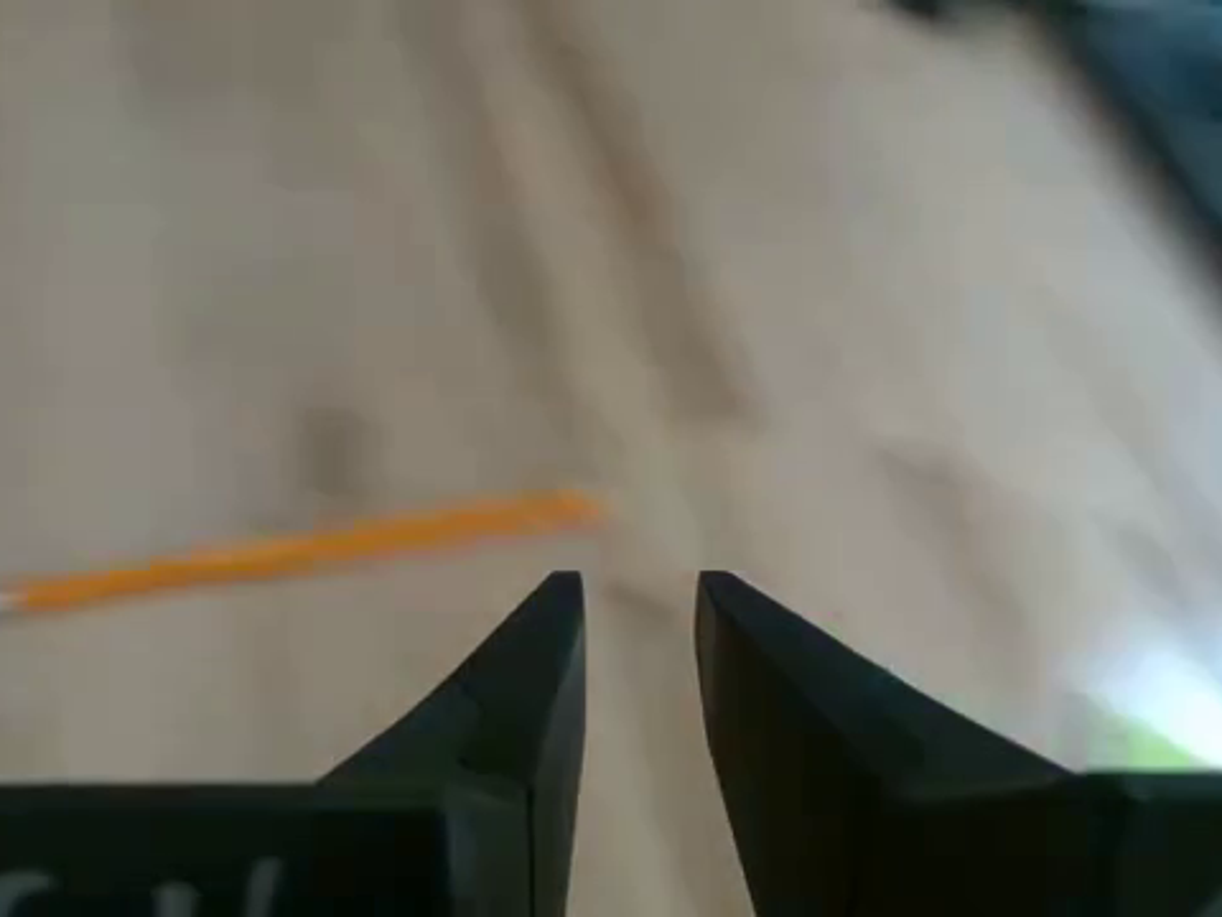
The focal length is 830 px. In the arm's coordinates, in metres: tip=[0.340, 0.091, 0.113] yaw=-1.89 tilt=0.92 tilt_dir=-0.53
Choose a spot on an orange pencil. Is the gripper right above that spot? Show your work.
Orange pencil: at (525, 513)
Spot straight below the gripper: (490, 770)
Offset right in the image ≈ 0.007 m
Offset up in the image ≈ 0.076 m
Image right, in the arm's axes = (cos(yaw), sin(yaw)) = (cos(-1.89), sin(-1.89)) = (-0.314, -0.949)
Image up, in the arm's axes = (-sin(yaw), cos(yaw)) = (0.949, -0.314)
Move = offset right × image right + offset up × image up = 0.007 × (-0.314, -0.949) + 0.076 × (0.949, -0.314) = (0.070, -0.031) m
Goal = tip + move = (0.340, 0.091) + (0.070, -0.031) = (0.410, 0.060) m
Distance to move = √(0.070² + (-0.031)²) = 0.077 m
Lined up (within 0.02 m)? 0.077 ≥ 0.02, so no
